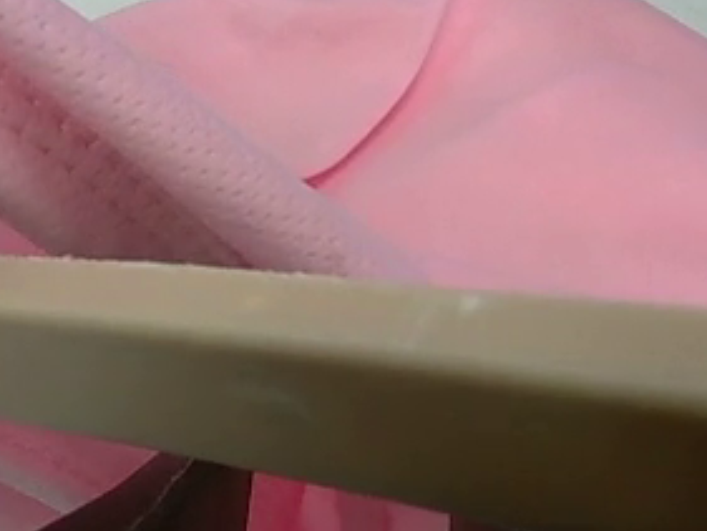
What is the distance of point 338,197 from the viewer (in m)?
0.398

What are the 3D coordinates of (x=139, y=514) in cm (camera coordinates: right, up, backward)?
(-2.2, -2.6, -10.1)

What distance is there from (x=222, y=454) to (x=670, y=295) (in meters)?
0.270

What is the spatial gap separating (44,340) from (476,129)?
0.320 metres

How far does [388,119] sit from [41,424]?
12.54 inches

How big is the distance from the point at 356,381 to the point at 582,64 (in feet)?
1.141

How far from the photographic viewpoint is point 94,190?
4.93 inches

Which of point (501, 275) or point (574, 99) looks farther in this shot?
point (574, 99)

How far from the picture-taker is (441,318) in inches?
3.05

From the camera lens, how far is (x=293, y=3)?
1.484 feet

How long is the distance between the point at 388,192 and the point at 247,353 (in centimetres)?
31.2

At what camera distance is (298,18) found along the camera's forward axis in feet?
1.456

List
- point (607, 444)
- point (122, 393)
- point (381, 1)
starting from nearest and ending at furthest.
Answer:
point (607, 444) < point (122, 393) < point (381, 1)

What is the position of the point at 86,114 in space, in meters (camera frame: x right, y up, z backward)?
(-0.031, 0.017, -0.116)

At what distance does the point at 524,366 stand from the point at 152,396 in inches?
1.53

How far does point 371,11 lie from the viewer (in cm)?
43.2

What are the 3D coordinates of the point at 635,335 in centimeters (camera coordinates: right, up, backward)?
(2.1, -0.5, -7.1)

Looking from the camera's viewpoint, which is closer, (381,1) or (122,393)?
(122,393)

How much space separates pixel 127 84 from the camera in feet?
0.380

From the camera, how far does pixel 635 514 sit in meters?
0.076

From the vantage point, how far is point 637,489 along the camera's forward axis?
7.4cm

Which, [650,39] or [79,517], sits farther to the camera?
[650,39]

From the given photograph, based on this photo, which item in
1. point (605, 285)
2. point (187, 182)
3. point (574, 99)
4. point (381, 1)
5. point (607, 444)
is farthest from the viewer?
point (381, 1)
